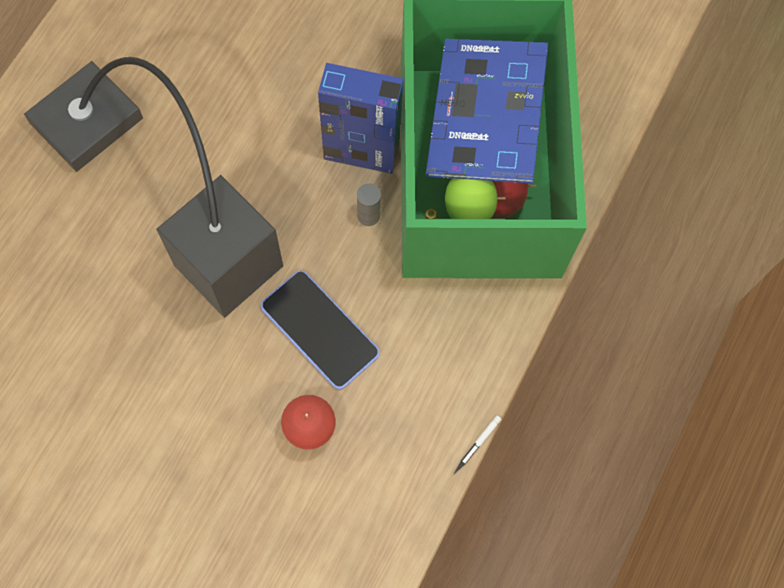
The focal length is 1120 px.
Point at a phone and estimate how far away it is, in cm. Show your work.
Location: (320, 329)
Edges: (279, 285), (361, 373)
Apparent span = √((361 - 279)² + (373 - 285)²) = 120 px
Real span ≈ 14.9 cm
Distance = focal length · real span / apparent span = 1120 · 14.9 / 120 = 139.1 cm
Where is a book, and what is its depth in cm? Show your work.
Location: (487, 110)
Edges: (436, 104), (539, 115)
Apparent span = √((539 - 436)² + (115 - 104)²) = 104 px
Real span ≈ 12.3 cm
Distance = focal length · real span / apparent span = 1120 · 12.3 / 104 = 132.5 cm
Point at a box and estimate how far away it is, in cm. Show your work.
Location: (360, 117)
Edges: (319, 110), (400, 126)
Apparent span = √((400 - 319)² + (126 - 110)²) = 83 px
Real span ≈ 9.7 cm
Distance = focal length · real span / apparent span = 1120 · 9.7 / 83 = 130.9 cm
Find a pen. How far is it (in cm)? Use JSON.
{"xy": [478, 443], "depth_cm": 132.2}
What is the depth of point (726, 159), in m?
2.489
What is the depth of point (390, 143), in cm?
135.4
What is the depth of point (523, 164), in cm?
128.7
